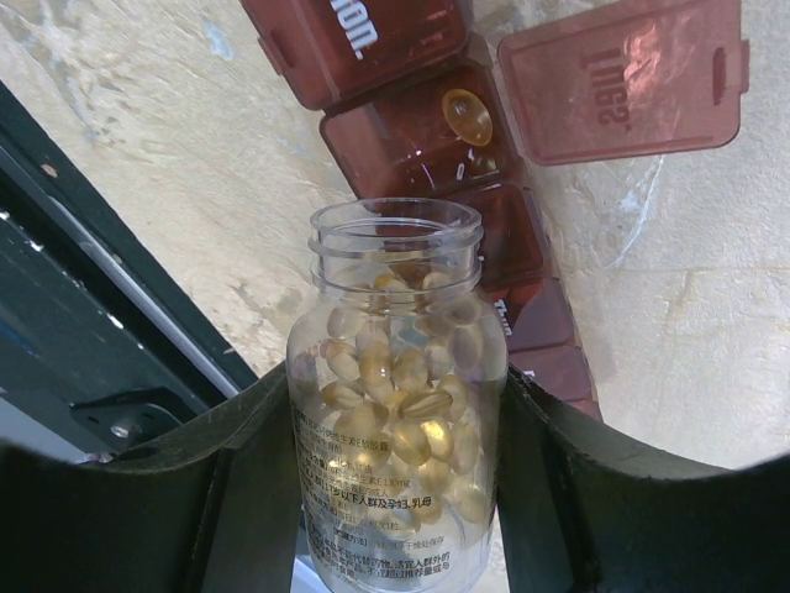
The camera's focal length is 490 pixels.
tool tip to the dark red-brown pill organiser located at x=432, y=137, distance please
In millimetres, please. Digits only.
71
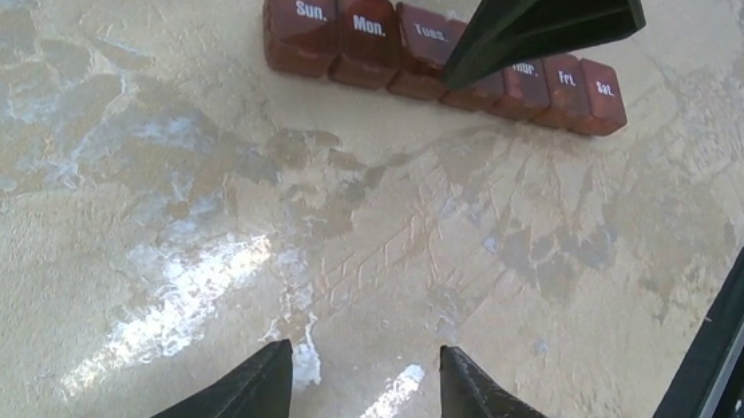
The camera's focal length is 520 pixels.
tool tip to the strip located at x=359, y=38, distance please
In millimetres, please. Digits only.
143
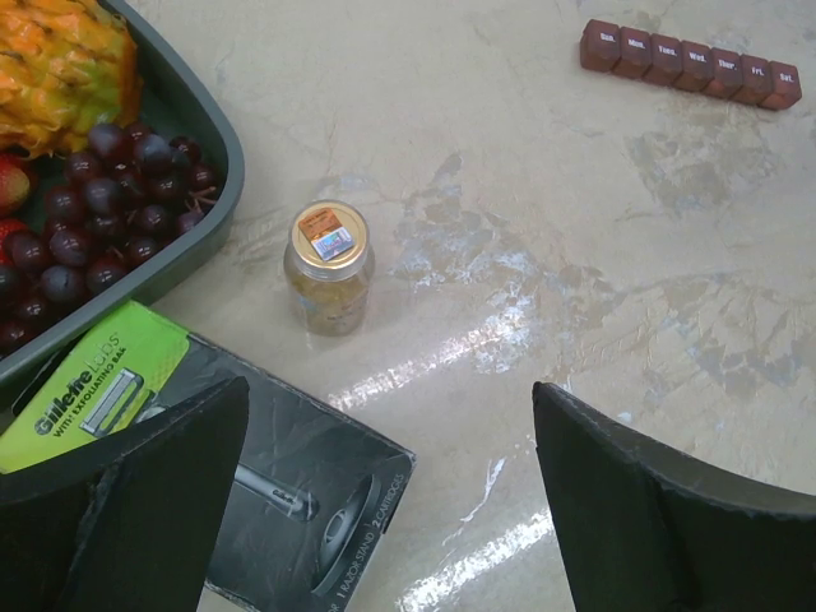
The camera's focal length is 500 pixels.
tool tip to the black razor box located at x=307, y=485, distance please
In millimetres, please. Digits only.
123
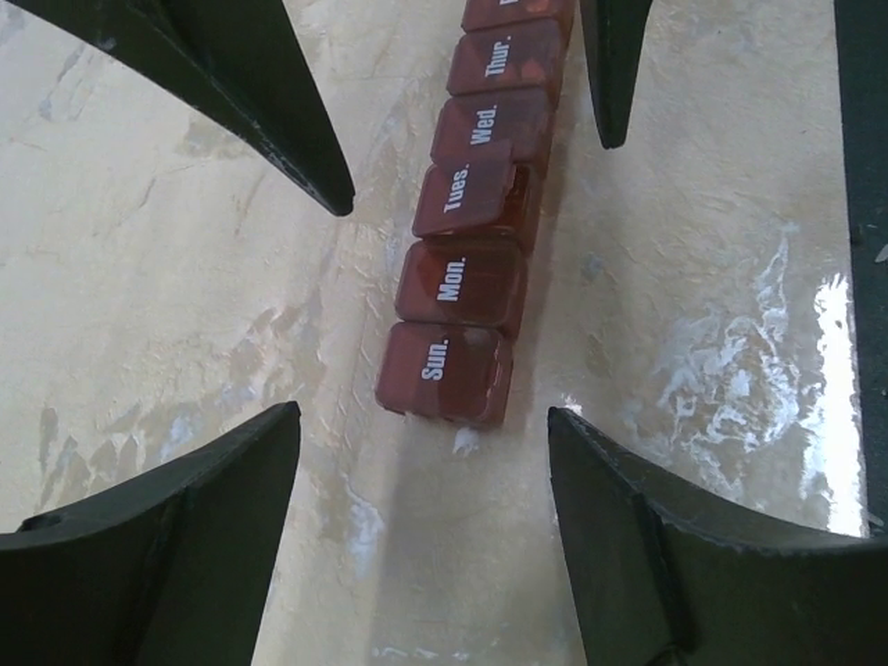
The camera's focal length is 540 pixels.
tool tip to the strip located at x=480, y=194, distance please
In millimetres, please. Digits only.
74
